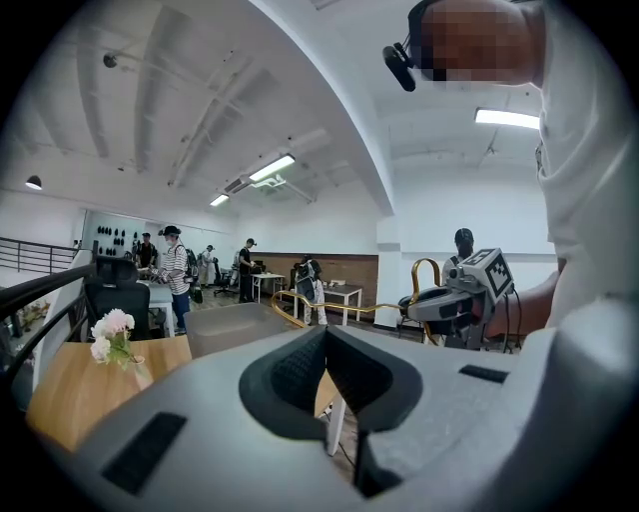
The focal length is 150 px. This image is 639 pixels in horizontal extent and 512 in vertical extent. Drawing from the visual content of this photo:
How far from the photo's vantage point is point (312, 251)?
3.840 metres

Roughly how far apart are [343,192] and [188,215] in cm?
529.6

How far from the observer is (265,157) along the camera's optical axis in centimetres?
287.7

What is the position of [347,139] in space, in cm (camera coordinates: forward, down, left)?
(99.6, -88.4, -20.5)

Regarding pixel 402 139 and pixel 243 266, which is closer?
pixel 402 139

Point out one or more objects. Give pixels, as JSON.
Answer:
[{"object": "hanger", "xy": [329, 313]}]

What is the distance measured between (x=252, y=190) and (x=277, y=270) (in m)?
2.483

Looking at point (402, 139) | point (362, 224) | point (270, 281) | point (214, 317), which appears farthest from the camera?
point (270, 281)

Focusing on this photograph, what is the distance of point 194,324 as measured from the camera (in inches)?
18.62

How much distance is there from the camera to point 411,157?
2362mm

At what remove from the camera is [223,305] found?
3.243m

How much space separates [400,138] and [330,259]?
2.843 meters

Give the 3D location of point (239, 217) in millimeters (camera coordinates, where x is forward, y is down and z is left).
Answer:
(5537, -1459, 3297)

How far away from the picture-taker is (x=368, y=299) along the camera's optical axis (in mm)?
3107

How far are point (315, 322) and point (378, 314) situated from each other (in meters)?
1.263

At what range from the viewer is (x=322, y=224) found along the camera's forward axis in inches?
147.35

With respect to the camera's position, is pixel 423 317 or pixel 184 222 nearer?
pixel 423 317

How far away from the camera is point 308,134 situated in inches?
88.22
